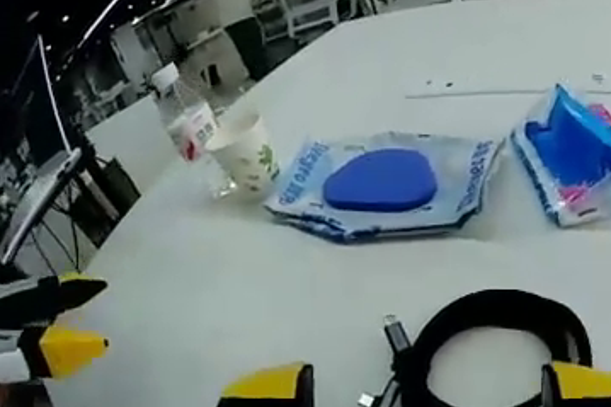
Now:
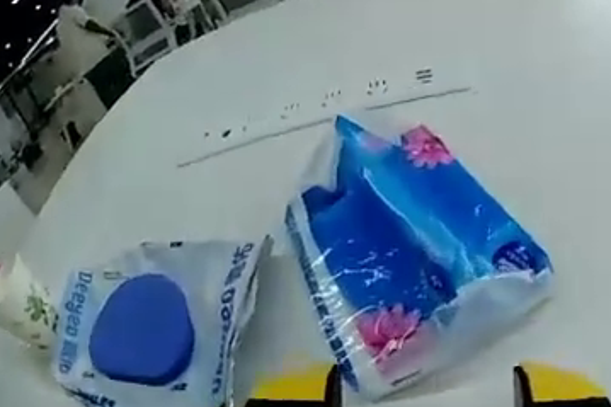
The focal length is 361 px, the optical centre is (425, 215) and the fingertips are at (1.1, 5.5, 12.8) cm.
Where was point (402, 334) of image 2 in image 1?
[584, 195]
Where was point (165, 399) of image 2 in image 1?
[406, 217]
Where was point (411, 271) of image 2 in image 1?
[592, 167]
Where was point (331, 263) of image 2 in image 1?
[543, 157]
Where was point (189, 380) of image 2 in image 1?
[433, 206]
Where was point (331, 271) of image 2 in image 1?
[543, 161]
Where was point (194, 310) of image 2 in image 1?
[438, 172]
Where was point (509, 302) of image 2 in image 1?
out of view
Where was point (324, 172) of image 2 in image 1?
[542, 114]
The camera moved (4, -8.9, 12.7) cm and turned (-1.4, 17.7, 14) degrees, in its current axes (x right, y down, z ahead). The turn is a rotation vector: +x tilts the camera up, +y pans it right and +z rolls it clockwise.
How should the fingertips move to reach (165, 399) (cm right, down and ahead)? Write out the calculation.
Same point in image 1: (406, 217)
Lens distortion: too large to triangulate
Depth ≈ 13.6 cm
Right of the camera ≈ -13.8 cm
Down from the camera ≈ 9.8 cm
Offset = (right, down, depth) − fingertips = (-13.8, 9.8, 13.6) − (1.1, 5.5, 12.8) = (-14.9, 4.3, 0.8) cm
If I closed now, would that point be between the fingertips? no
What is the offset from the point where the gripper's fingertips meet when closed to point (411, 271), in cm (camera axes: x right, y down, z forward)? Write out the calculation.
Same point in image 1: (592, 167)
Lens distortion: too large to triangulate
Depth ≈ 15.5 cm
Right of the camera = (x − centre x) × depth / focal length = (411 − 425) × 15.5 / 361 = -0.6 cm
Down from the camera = (y − centre y) × depth / focal length = (271 − 215) × 15.5 / 361 = 2.4 cm
Offset = (right, down, depth) − fingertips = (-0.6, 2.4, 15.5) − (1.1, 5.5, 12.8) = (-1.7, -3.1, 2.7) cm
If I closed now, would that point be between the fingertips? no
